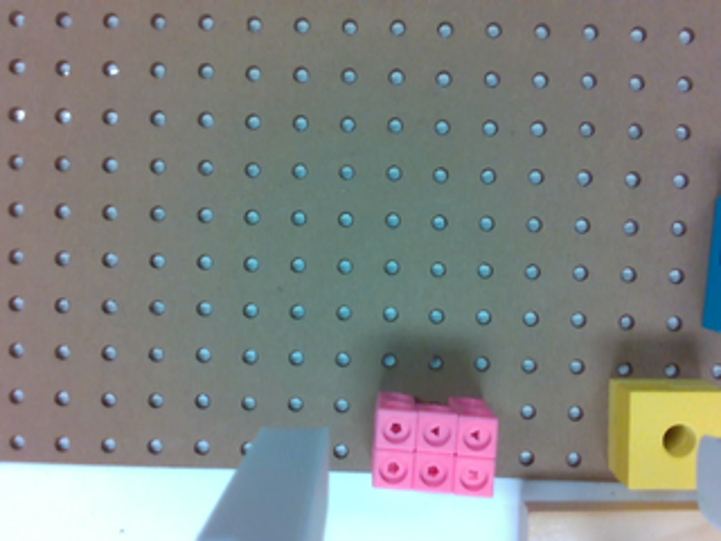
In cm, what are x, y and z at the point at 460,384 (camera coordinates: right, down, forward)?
(5.3, 6.1, 36.9)

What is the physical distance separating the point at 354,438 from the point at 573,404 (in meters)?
0.12

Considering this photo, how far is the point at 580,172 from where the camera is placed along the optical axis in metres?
0.36

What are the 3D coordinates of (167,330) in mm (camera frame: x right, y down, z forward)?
(-103, 33, 369)

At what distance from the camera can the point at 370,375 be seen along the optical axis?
369 millimetres

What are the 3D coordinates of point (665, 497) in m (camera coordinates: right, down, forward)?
(0.162, 0.121, 0.371)

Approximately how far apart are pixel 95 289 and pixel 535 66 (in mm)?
259

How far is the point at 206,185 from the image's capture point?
0.36 m

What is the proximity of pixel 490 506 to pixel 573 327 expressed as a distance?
4.15 inches

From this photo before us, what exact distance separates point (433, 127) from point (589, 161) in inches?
3.28

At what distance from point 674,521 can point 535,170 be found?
0.20 meters

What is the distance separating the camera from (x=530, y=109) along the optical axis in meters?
0.36

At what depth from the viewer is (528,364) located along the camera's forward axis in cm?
37.1

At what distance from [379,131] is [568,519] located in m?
0.22

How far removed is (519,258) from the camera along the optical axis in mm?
366

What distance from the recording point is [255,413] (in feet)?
1.22

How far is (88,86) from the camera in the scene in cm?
36.3

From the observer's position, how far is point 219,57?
363 millimetres
